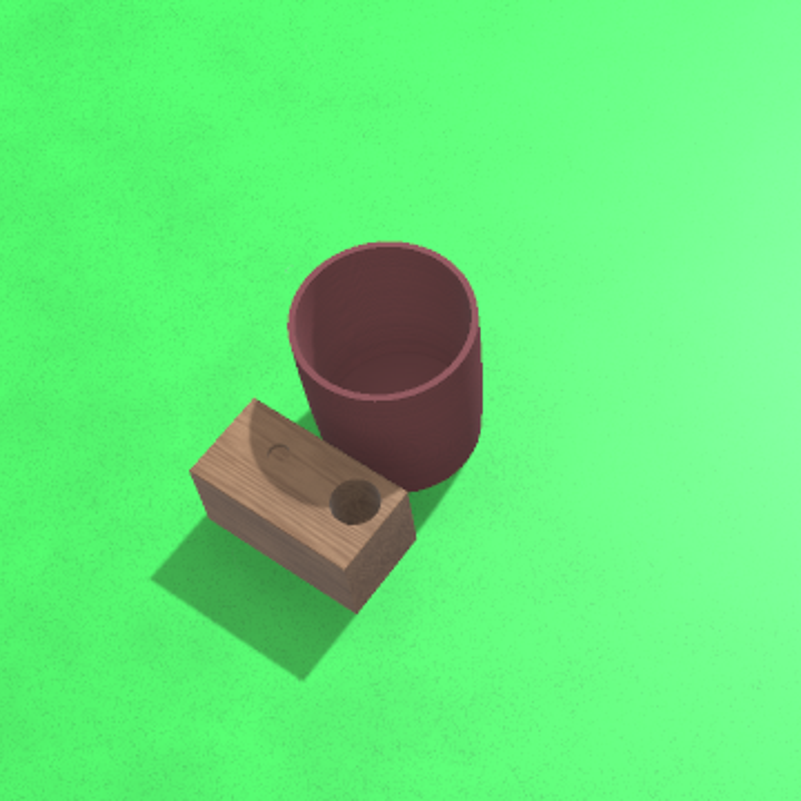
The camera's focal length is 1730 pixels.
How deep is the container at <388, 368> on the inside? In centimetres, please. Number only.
10.6

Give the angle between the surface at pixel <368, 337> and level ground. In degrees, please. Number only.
87

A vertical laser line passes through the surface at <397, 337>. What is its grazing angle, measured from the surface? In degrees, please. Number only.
4

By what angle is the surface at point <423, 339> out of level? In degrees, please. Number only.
86

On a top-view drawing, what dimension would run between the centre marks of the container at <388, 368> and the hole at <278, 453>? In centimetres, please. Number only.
8.0

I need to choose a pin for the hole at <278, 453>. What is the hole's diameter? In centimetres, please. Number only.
1.2

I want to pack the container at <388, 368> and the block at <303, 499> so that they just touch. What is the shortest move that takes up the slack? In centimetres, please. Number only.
0.6

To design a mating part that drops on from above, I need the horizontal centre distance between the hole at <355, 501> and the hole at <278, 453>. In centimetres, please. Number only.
5.4

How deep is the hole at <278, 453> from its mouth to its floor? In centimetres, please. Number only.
0.4

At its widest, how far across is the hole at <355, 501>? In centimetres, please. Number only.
2.8

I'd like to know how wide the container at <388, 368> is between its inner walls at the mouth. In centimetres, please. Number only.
9.6

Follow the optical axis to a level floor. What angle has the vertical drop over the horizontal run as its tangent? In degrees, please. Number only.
59

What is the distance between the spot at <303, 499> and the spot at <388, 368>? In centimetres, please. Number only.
13.2

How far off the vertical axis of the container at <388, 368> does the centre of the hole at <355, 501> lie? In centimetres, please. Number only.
8.5

